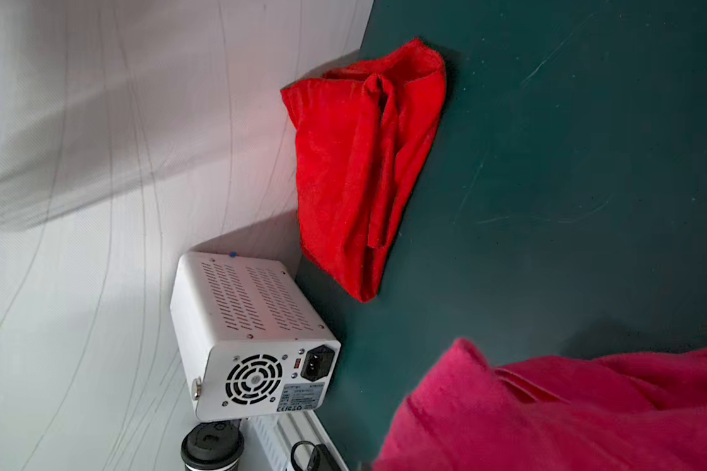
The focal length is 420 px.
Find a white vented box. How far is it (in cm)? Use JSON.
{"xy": [256, 336], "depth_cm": 42.7}
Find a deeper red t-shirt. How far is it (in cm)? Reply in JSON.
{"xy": [360, 166], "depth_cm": 40.3}
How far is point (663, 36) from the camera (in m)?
0.26
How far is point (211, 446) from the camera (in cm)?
57.7
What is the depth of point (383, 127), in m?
0.40
